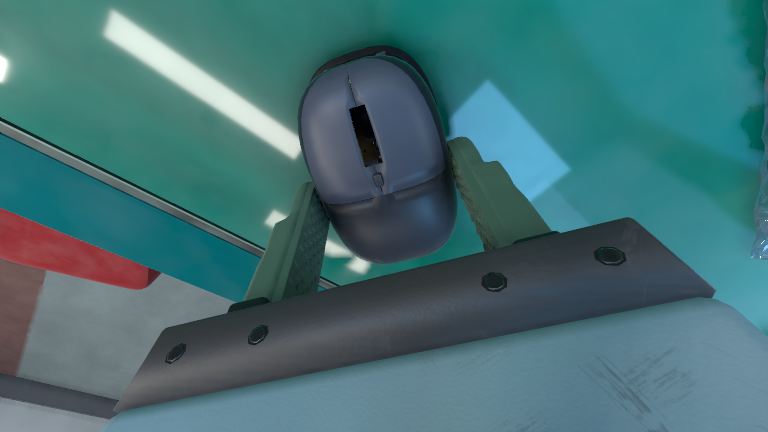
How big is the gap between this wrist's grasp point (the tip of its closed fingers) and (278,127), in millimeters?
61

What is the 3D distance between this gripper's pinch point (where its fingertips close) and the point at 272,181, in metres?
0.068

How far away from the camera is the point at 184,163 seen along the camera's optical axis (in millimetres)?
166

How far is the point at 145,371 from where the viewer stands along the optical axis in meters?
0.067

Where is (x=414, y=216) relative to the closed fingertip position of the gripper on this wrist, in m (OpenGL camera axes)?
(0.013, -0.019, 0.019)

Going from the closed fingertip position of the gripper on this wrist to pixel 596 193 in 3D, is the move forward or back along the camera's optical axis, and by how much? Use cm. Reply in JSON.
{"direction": "forward", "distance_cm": 3.6}

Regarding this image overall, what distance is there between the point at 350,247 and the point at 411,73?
0.082 meters

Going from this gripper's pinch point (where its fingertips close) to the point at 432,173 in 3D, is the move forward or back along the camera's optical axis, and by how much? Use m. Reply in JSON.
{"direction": "back", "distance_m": 0.026}

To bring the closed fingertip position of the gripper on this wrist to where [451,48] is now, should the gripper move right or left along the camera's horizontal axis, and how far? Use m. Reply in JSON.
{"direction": "right", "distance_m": 0.030}

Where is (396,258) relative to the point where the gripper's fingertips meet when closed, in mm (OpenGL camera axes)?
(6, -40, -4)

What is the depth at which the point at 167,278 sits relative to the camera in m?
1.267

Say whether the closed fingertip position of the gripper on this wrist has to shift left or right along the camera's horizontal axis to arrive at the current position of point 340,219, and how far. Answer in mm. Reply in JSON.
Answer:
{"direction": "left", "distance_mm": 20}

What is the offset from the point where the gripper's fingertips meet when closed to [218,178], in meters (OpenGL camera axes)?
(-0.094, 0.002, -0.020)

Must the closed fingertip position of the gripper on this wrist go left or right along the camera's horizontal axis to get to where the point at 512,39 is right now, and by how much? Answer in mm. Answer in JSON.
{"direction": "right", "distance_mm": 57}

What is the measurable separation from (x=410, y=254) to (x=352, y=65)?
89mm

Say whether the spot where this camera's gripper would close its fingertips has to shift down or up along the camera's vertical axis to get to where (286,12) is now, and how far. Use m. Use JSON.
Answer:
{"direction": "up", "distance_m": 0.066}

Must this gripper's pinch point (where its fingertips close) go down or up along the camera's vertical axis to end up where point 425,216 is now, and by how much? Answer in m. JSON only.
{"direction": "down", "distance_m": 0.019}

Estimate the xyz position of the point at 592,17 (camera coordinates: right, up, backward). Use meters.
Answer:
(0.091, 0.086, -0.133)

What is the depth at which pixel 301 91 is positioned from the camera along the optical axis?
0.146 metres

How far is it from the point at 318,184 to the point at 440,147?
5.4cm
